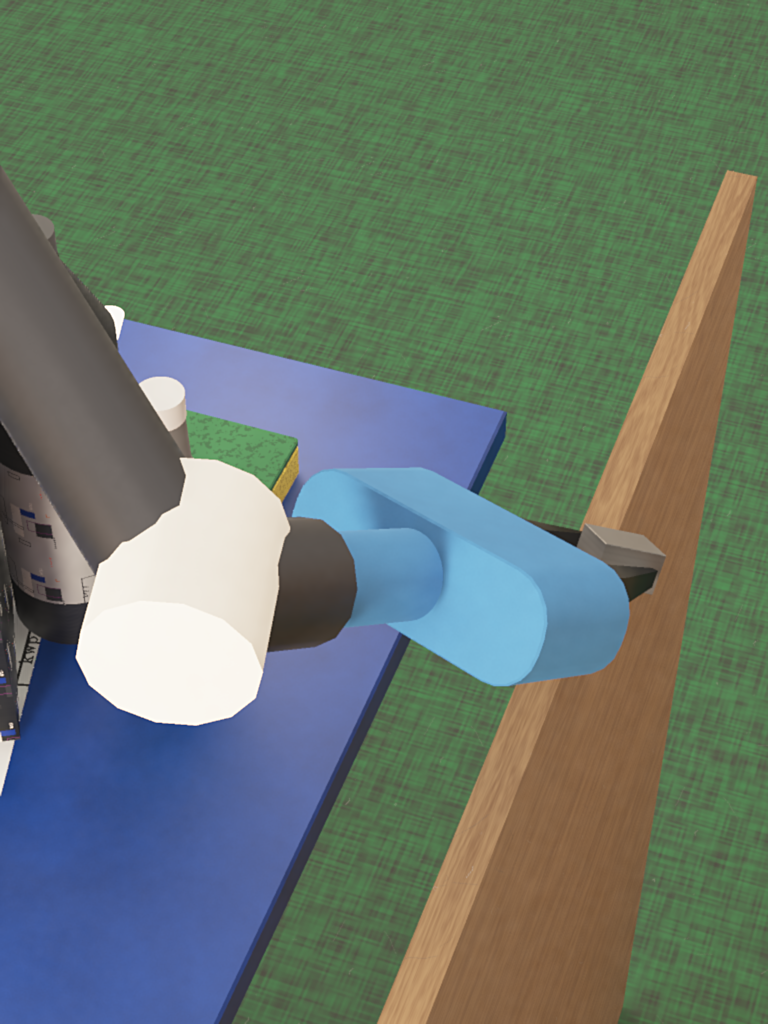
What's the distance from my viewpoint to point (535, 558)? Around 0.89 m.
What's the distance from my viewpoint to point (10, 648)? Around 1.34 m.
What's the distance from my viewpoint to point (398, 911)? Around 2.14 m.
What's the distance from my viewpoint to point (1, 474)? Around 1.30 m.
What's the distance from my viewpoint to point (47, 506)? Around 1.30 m.
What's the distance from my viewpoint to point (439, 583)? Around 0.89 m.
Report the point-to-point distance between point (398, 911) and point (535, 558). Around 1.31 m.
